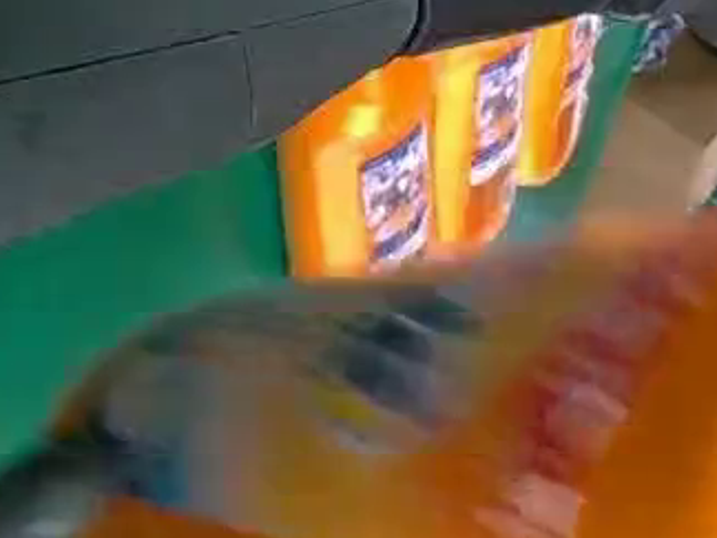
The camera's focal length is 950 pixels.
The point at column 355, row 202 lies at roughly 0.475 meters from the camera.
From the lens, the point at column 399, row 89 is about 0.440 meters away.
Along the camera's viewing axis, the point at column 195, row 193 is 0.461 meters out.
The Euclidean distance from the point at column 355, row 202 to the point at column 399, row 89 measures 0.064 meters.
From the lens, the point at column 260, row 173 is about 0.498 meters away.
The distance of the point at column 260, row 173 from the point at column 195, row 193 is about 0.047 meters.
